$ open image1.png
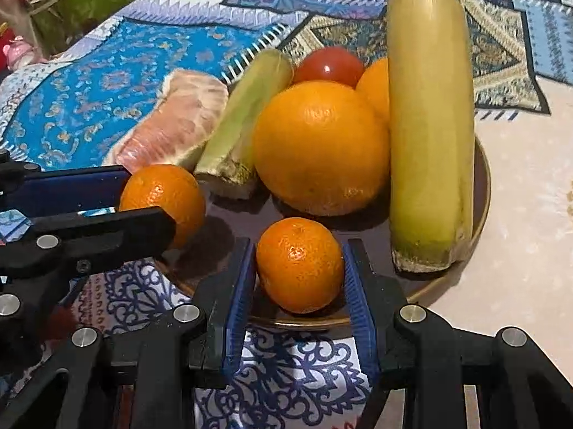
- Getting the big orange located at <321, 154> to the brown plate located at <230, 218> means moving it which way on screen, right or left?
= left
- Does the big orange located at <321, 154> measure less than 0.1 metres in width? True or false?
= true
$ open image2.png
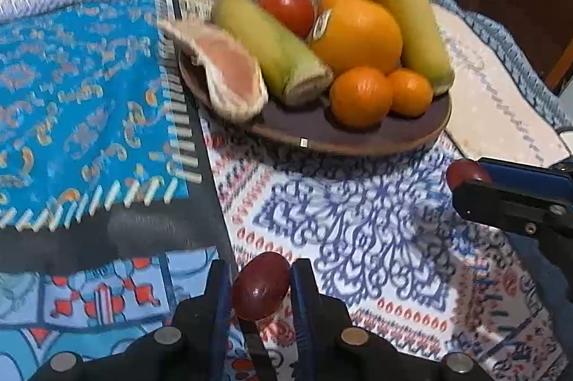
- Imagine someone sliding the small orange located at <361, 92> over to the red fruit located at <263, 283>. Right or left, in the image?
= left
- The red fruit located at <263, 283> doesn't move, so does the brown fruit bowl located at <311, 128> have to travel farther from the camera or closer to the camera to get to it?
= closer
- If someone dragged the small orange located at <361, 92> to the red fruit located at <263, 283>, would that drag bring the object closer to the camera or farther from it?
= closer
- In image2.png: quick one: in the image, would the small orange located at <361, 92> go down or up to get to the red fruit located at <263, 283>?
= down
